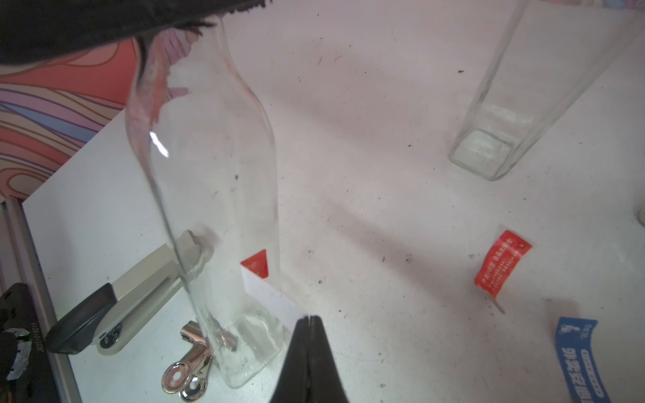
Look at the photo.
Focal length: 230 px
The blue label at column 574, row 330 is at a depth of 6.7 inches.
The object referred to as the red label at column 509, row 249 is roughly 2.1 inches long.
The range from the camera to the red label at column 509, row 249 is 7.8 inches.
